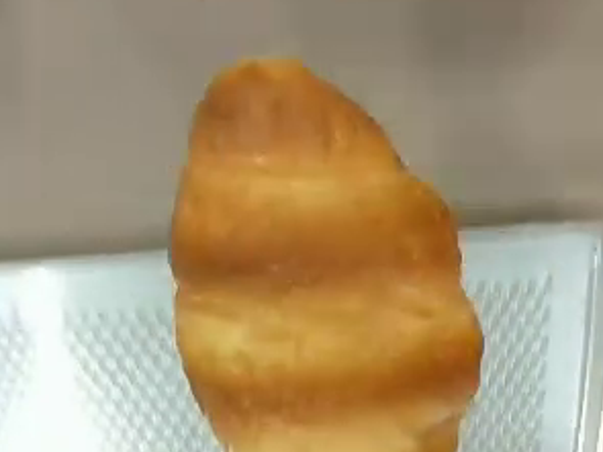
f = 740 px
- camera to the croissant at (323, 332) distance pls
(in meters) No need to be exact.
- 0.10 m
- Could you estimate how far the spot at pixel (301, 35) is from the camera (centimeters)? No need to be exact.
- 29 cm
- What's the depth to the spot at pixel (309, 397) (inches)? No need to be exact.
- 4 in
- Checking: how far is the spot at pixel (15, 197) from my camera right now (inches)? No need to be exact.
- 12 in
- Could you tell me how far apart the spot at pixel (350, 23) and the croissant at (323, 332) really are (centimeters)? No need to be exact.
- 21 cm
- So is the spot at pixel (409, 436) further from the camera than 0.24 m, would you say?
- no
